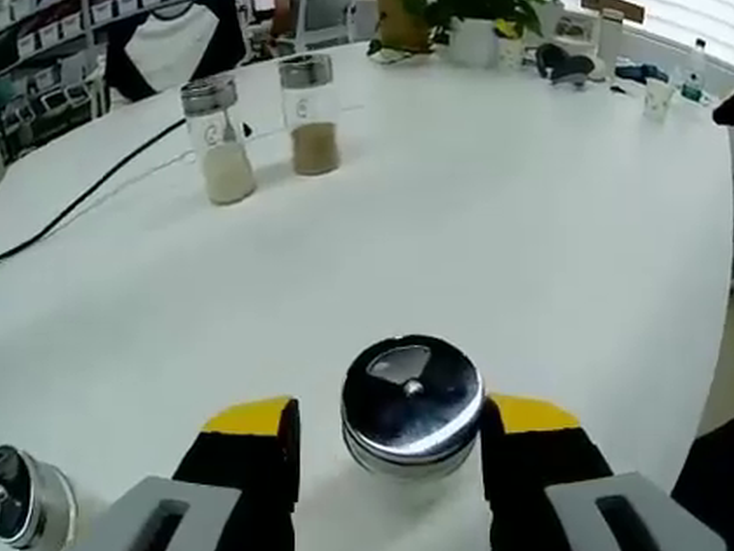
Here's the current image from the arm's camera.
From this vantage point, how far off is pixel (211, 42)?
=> 86.4 cm
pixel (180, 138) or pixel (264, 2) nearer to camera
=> Pixel (180, 138)
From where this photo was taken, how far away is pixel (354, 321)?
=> 23.6 cm
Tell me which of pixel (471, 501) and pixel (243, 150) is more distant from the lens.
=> Pixel (243, 150)
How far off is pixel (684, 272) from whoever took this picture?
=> 23.7 cm
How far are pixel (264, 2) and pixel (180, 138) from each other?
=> 290.4 cm
